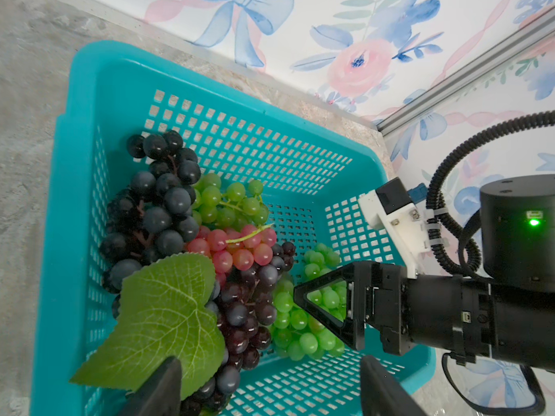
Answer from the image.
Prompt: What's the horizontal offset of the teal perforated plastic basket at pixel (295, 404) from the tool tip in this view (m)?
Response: 0.018m right or so.

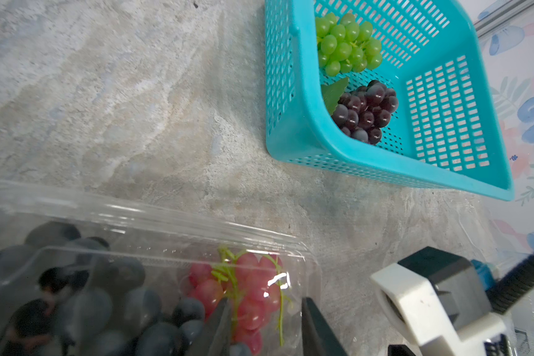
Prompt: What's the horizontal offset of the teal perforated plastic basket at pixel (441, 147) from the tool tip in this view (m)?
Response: 0.270m right or so.

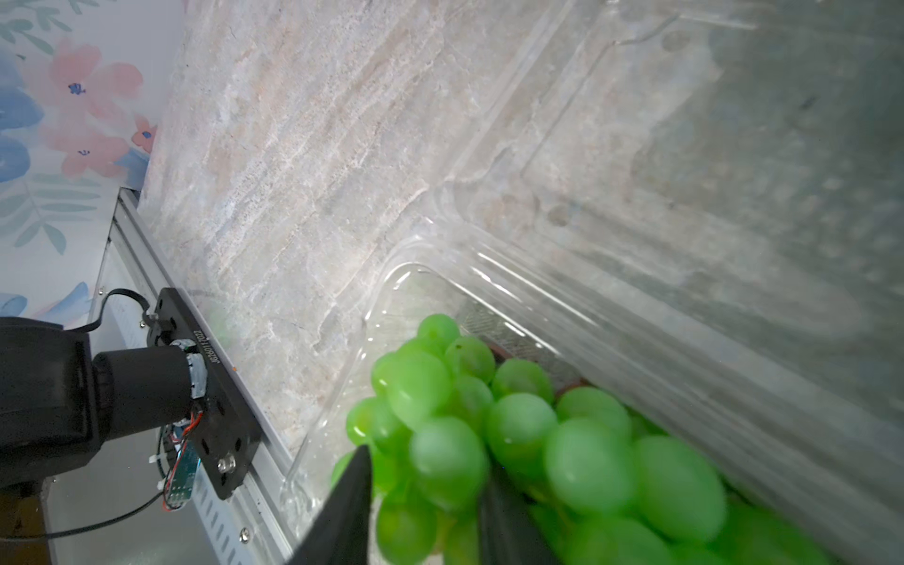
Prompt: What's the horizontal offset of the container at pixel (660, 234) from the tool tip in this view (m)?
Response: 0.083m right or so.

